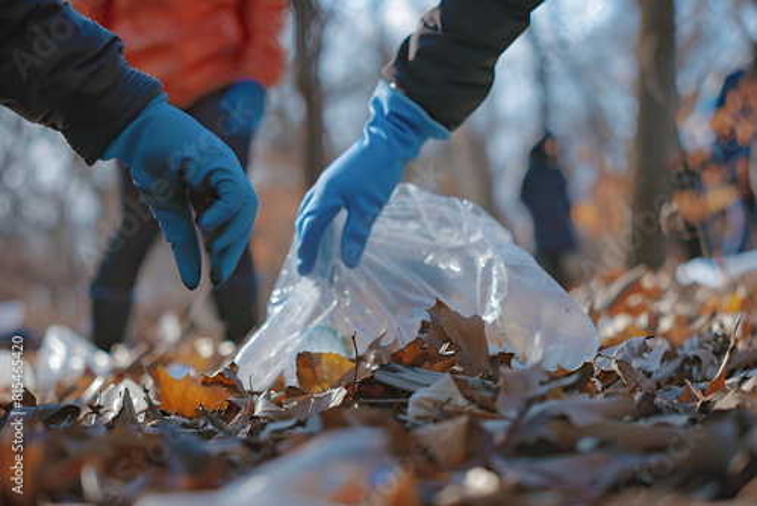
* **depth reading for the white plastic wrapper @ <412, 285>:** 44.3 in.
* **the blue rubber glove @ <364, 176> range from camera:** 47.3 in.
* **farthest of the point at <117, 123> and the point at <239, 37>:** The point at <239, 37>.
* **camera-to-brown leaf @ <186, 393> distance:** 38.3 in.
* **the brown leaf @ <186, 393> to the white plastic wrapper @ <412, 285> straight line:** 11.8 in.
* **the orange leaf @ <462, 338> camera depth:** 36.9 in.
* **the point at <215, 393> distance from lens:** 38.4 in.
